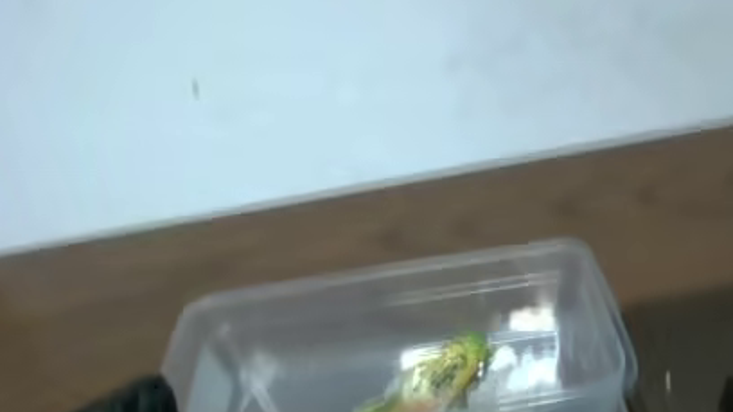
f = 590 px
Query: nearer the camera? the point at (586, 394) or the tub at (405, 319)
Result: The point at (586, 394)
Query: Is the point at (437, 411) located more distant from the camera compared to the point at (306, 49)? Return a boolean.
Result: False
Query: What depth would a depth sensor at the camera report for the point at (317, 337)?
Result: 51.2 cm
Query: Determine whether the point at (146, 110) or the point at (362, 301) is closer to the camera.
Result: The point at (362, 301)
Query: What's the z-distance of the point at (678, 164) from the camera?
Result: 61.9 cm
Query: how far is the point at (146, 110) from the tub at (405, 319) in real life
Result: 36.8 cm
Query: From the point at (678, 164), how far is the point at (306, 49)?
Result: 42.8 cm
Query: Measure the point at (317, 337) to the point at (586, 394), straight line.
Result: 24.3 cm
